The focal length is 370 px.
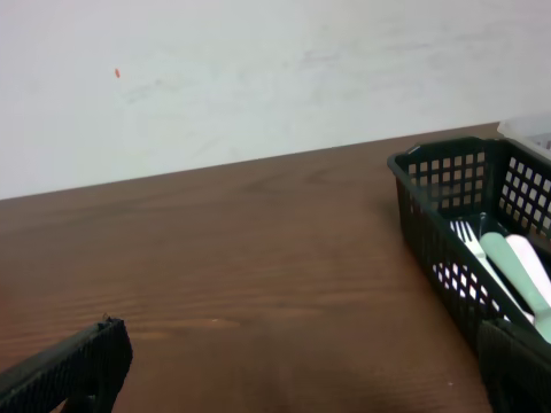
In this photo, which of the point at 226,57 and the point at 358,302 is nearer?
the point at 358,302

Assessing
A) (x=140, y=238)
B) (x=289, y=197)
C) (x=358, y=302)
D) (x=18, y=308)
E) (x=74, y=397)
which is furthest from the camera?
(x=289, y=197)

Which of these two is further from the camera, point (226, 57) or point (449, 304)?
point (226, 57)

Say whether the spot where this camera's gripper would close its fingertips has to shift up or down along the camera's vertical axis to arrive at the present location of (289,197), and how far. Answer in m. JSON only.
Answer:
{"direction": "up", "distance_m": 0.046}

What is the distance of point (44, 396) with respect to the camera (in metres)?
0.070

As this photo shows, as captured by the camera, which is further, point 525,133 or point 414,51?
point 414,51

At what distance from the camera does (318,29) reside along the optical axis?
536 millimetres

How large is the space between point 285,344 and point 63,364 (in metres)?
0.244

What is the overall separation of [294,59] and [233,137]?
156mm

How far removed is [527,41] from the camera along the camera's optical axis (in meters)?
0.544

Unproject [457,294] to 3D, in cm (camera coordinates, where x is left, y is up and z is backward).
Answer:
(-13.7, -6.6, -27.1)

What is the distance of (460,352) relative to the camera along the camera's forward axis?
10.49 inches

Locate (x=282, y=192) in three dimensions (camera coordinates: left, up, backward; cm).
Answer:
(-1.1, 2.0, -52.1)

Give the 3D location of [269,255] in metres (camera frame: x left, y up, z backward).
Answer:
(0.006, -0.053, -0.404)

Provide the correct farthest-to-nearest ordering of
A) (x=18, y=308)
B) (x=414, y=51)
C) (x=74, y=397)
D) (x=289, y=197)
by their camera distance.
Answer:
1. (x=414, y=51)
2. (x=289, y=197)
3. (x=18, y=308)
4. (x=74, y=397)

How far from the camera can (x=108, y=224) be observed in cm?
52.1

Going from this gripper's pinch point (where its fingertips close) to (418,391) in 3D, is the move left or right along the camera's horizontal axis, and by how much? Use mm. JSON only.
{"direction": "right", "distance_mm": 93}

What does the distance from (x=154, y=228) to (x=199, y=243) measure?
82 mm

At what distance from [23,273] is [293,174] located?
0.362 metres

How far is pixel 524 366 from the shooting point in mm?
71

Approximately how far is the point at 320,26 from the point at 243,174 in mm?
245

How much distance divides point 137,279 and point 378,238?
0.262 meters

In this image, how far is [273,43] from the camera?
1.788 ft

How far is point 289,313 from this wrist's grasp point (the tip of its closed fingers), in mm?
241

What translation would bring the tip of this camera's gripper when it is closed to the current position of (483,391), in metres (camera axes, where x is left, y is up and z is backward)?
(-0.135, -0.091, -0.145)

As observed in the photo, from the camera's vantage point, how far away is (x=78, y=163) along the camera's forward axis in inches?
24.90

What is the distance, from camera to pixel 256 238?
0.436 m
